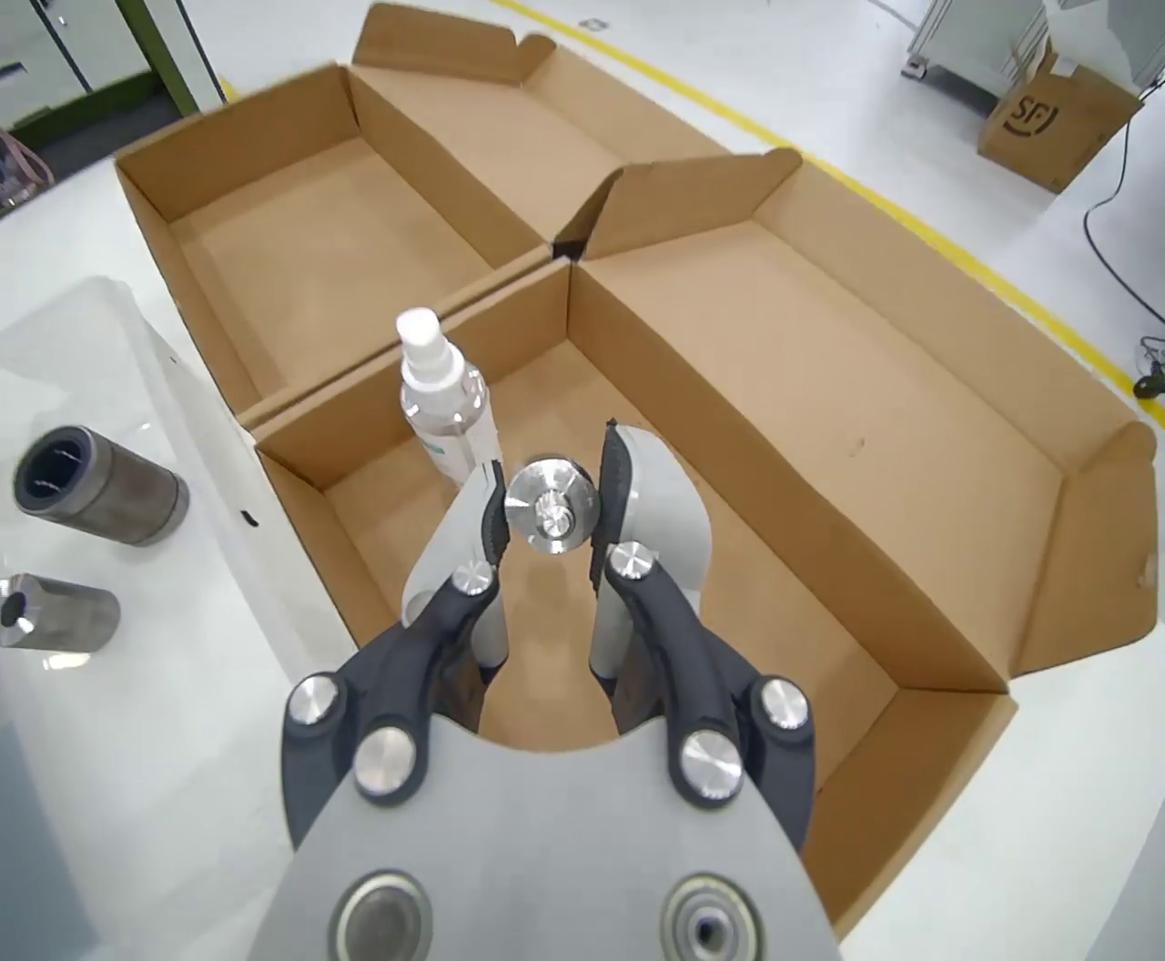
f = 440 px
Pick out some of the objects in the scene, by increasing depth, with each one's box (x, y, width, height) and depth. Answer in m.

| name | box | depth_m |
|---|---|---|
| clear spray bottle | [397, 309, 104, 177] | 0.181 |
| brown SF cardboard box | [255, 150, 901, 784] | 0.222 |
| brown SF cardboard box | [117, 5, 607, 423] | 0.371 |

